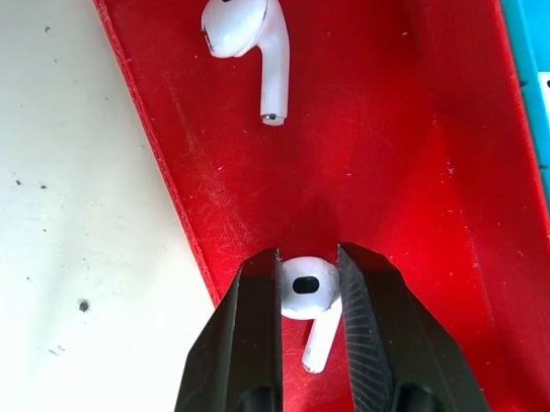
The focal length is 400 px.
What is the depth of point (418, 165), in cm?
11.4
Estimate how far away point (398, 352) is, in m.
0.063
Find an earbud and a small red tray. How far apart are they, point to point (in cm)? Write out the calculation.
Earbud: at (309, 278), depth ~ 9.8 cm
Small red tray: at (401, 157), depth ~ 11.4 cm
Offset in the image plane ~ 4.2 cm
Depth offset = 11.4 - 9.8 = 1.6 cm
Straight-line distance = sqrt(offset in the image plane**2 + depth offset**2) = sqrt(4.2**2 + 1.6**2) = 4.5 cm
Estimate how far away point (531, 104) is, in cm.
7.6
